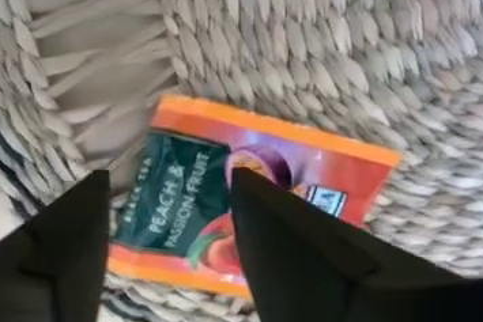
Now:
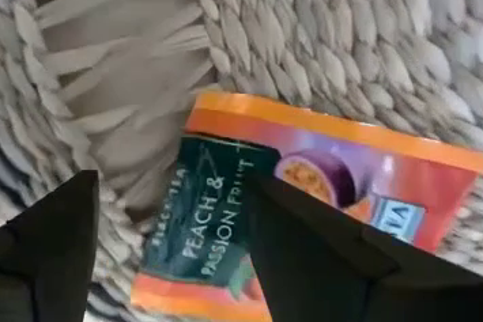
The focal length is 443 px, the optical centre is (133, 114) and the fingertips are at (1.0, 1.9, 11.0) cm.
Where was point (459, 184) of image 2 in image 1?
[376, 175]
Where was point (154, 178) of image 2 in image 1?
[124, 163]
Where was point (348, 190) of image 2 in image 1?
[286, 179]
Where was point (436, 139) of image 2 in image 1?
[358, 138]
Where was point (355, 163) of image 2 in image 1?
[292, 157]
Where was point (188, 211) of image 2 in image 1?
[154, 194]
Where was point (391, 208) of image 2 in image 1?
[320, 194]
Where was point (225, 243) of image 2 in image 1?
[184, 222]
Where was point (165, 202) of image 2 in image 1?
[135, 186]
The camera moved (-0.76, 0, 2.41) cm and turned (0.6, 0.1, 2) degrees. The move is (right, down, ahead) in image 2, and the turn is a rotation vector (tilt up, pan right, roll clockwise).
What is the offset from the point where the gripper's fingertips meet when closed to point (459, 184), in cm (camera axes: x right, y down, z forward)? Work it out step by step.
Match in image 1: (376, 175)
Lens distortion: small
Corrected for the turn = (376, 175) rotated by (-0.6, -0.1, -2) degrees = (377, 171)
Disparity in x = 377 − 459 = -82 px
Pixels from centre = 377 − 133 = 244 px
Depth = (focal length × move right − pixels from centre × move ahead) / disparity = (443 × (-0.76) − 244 × 2.41) / (-82) = (-336.68 − 588.04) / (-82) = -924.72 / (-82) = 11.3 cm
Right of the camera = (x − centre x) × depth / focal length = (459 − 133) × 11.3 / 443 = 8.3 cm
Down from the camera = (y − centre y) × depth / focal length = (184 − 114) × 11.3 / 443 = 1.8 cm
Offset = (right, down, depth) − fingertips = (8.3, 1.8, 11.3) − (1.0, 1.9, 11.0) = (7.3, -0.1, 0.3) cm
Is that point where the fingertips would close? no
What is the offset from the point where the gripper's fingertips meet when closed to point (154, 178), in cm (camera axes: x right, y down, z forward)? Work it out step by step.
Match in image 1: (124, 163)
Lens distortion: small
Corrected for the turn = (124, 163) rotated by (-0.6, -0.1, -2) degrees = (125, 168)
Disparity in x = 125 − 154 = -29 px
Pixels from centre = 125 − 133 = -8 px
Depth = (focal length × move right − pixels from centre × move ahead) / disparity = (443 × (-0.76) − (-8) × 2.41) / (-29) = (-336.68 − (-19.28)) / (-29) = -317.4 / (-29) = 10.9 cm
Right of the camera = (x − centre x) × depth / focal length = (154 − 133) × 10.9 / 443 = 0.5 cm
Down from the camera = (y − centre y) × depth / focal length = (178 − 114) × 10.9 / 443 = 1.6 cm
Offset = (right, down, depth) − fingertips = (0.5, 1.6, 10.9) − (1.0, 1.9, 11.0) = (-0.5, -0.3, -0.1) cm
Is that point where the fingertips would close? yes
